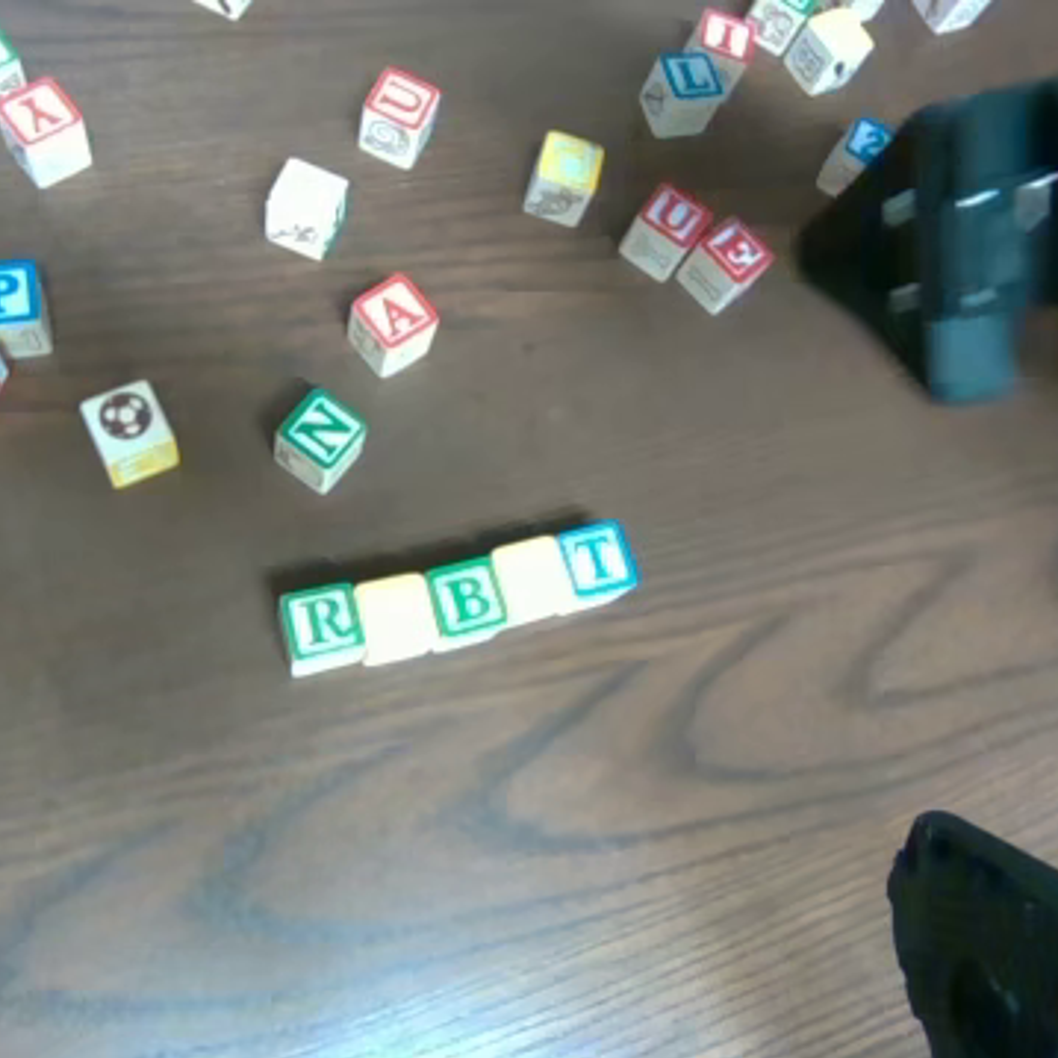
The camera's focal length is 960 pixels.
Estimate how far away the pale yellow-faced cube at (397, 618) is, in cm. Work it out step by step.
True span: about 3.4 cm
Opposite edges: (390, 577), (404, 659)
Span in the image = sqrt((404 - 390)^2 + (659 - 577)^2) = 83 px
Distance from the camera = focal length * true span / span in the image = 960 * 3.4 / 83 = 39.3 cm
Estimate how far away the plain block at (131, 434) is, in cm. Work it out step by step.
True span: about 3.8 cm
Opposite edges: (112, 391), (150, 475)
Span in the image = sqrt((150 - 112)^2 + (475 - 391)^2) = 92 px
Distance from the camera = focal length * true span / span in the image = 960 * 3.8 / 92 = 39.7 cm
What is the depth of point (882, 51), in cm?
58.3
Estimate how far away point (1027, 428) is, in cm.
51.4
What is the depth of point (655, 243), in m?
0.48
